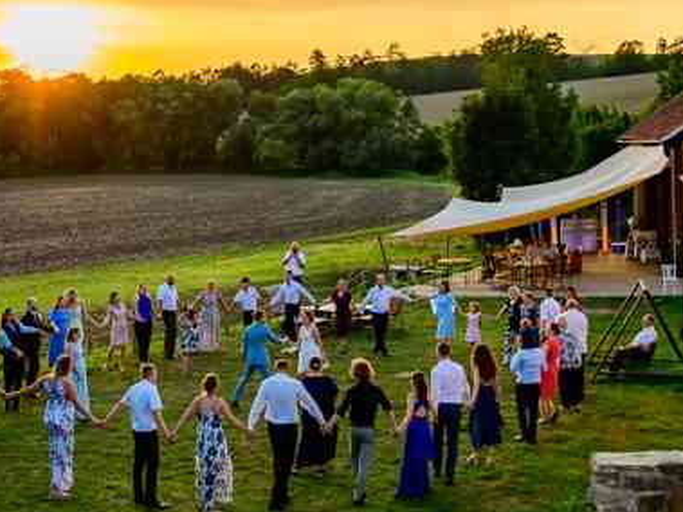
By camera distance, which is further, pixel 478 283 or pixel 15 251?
pixel 15 251

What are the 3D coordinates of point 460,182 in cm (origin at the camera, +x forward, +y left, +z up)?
(4479, -464, 286)

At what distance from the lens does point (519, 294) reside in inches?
795

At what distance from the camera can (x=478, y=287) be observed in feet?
93.4

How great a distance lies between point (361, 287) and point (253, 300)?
345 inches

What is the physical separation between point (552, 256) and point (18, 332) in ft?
51.2

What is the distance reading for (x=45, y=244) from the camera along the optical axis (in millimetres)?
45278

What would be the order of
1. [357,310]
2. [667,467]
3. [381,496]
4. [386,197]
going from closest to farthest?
1. [667,467]
2. [381,496]
3. [357,310]
4. [386,197]

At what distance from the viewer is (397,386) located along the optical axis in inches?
701

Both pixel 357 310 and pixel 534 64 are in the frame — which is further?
pixel 534 64

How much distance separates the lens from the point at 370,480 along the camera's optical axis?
12620 mm

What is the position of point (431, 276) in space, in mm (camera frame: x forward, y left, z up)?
(30700, -2401, -545)

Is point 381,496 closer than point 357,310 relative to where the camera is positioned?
Yes

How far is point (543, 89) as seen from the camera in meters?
45.6

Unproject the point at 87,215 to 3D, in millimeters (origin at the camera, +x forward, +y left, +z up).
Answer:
(59447, 13288, 2128)

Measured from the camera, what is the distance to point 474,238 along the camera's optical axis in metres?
40.9

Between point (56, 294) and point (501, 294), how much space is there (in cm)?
1188

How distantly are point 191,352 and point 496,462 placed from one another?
8.46 m

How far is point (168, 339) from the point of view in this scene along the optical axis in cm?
2009

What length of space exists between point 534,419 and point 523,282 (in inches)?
563

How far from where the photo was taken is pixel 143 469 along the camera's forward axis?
38.5 ft

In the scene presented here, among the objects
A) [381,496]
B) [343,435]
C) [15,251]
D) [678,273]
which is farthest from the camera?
[15,251]

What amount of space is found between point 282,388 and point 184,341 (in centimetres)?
913
